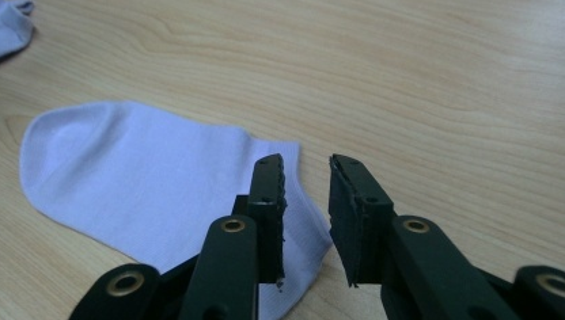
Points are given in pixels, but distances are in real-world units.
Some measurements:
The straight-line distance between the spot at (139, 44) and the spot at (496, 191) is 25.6 centimetres.
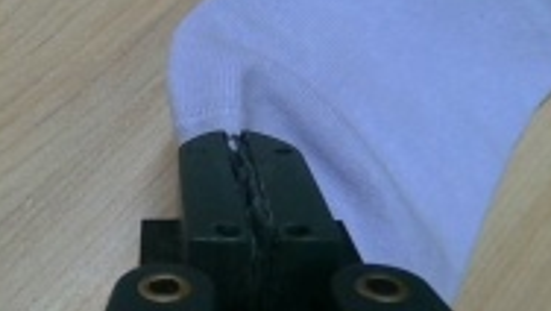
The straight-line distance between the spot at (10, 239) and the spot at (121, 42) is 6.2 centimetres.
